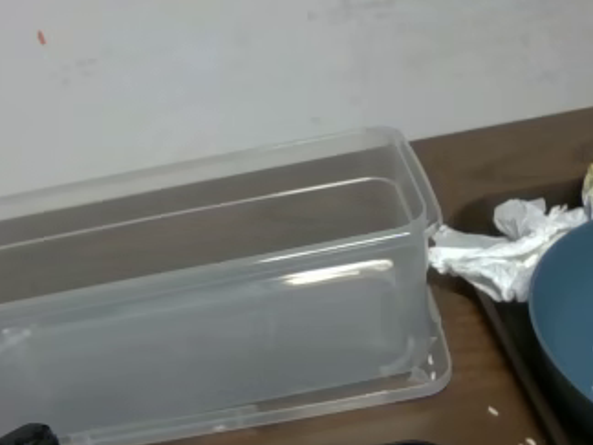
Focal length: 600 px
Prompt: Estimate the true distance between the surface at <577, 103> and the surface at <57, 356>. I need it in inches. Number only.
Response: 21.6

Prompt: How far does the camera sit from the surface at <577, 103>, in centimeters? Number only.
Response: 60.9

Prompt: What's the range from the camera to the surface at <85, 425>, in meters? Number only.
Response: 0.338

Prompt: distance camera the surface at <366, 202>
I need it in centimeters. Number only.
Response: 40.6

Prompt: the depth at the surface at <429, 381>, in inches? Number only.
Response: 12.5

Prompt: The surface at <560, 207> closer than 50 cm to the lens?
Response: Yes

